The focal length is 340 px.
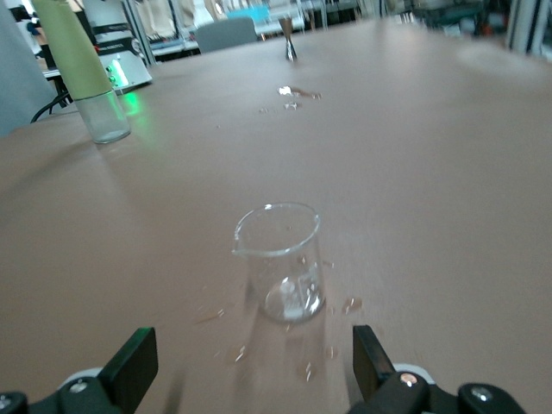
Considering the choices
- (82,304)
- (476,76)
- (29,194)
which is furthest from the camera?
(476,76)

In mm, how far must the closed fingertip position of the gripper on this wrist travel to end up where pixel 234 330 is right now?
52

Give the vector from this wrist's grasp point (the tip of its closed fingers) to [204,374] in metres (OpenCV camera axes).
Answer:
(-0.030, 0.034, 0.024)

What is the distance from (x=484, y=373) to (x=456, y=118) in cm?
34.7

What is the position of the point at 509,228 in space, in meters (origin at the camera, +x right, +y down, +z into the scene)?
(0.167, 0.014, 0.239)

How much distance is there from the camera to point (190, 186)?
39.6 centimetres

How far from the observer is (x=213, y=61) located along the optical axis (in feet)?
4.40

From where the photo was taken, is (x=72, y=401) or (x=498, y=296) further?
(x=498, y=296)

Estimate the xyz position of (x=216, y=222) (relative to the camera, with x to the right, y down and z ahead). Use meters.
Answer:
(-0.059, 0.014, 0.319)

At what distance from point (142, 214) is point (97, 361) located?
0.18m

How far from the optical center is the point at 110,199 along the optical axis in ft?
1.33

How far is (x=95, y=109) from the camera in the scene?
0.59m

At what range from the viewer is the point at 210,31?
245.0 cm

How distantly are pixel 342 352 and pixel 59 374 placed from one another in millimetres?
175

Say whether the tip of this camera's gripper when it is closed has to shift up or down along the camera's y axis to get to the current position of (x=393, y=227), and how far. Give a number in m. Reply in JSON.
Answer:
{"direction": "up", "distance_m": 0.045}

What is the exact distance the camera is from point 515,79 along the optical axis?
49.5cm

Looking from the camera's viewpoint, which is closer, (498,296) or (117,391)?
(117,391)

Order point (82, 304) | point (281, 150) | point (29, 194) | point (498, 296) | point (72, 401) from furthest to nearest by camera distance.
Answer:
1. point (29, 194)
2. point (281, 150)
3. point (82, 304)
4. point (498, 296)
5. point (72, 401)

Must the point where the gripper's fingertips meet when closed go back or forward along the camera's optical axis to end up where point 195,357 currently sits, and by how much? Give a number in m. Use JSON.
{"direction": "forward", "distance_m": 0.035}

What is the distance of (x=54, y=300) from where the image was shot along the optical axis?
0.27m

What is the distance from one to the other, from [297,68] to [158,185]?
0.62 metres

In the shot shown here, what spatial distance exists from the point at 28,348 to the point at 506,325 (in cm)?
30.2

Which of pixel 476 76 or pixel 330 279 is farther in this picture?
pixel 476 76

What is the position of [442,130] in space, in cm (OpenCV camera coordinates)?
(19.7, -9.3, 39.8)

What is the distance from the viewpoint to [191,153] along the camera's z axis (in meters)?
0.49

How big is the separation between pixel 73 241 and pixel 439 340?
13.34 inches

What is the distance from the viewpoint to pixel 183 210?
13.79 inches
